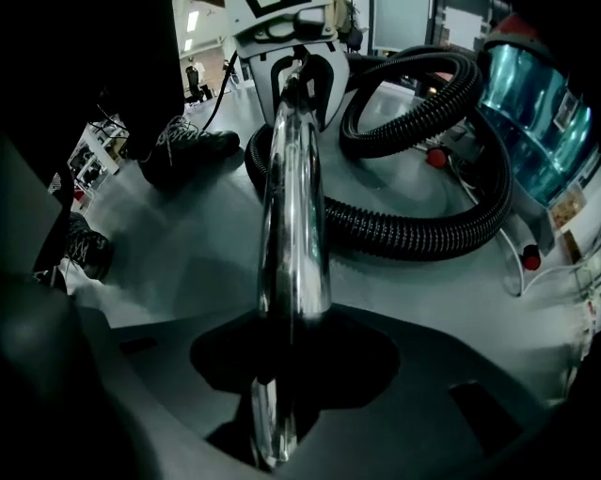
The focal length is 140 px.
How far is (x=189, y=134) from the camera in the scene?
198 millimetres

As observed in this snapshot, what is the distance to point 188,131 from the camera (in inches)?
7.80

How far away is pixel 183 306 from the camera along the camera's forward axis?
141 millimetres

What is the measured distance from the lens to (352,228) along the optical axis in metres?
0.15

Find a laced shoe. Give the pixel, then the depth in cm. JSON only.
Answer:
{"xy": [182, 144], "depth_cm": 19.5}

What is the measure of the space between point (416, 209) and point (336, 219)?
0.471 feet

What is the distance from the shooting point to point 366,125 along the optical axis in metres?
0.32

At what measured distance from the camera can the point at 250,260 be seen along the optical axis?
16.5 cm

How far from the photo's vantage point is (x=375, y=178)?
21.3cm

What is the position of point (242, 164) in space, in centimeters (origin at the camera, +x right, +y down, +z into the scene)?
(-11.2, -14.5, 24.3)

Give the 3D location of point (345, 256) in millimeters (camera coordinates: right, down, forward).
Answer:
(52, 20, 160)

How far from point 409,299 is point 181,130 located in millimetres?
466

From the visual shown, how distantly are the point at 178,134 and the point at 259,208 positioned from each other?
242 mm

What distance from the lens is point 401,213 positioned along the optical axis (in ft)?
0.59
